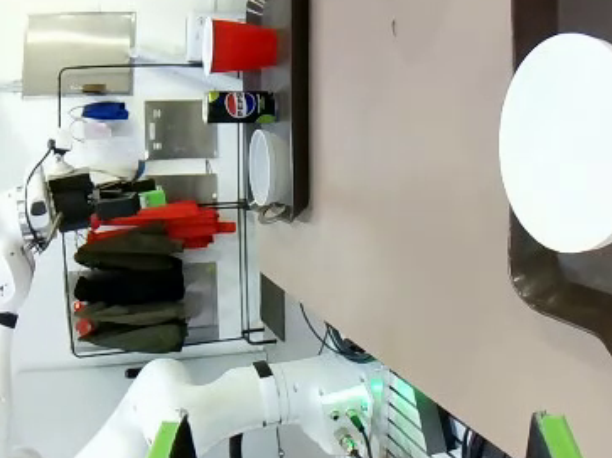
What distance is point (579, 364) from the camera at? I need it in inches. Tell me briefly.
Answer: Point (579, 364) lies at roughly 14.1 in from the camera.
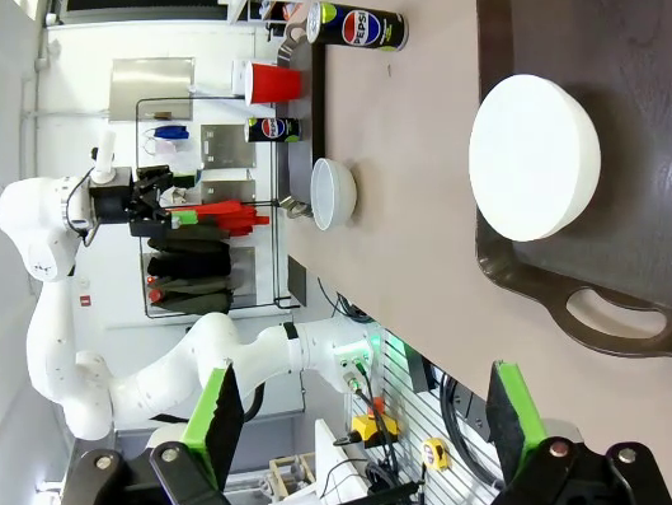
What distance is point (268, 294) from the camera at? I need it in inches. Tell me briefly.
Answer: Point (268, 294) lies at roughly 179.4 in from the camera.
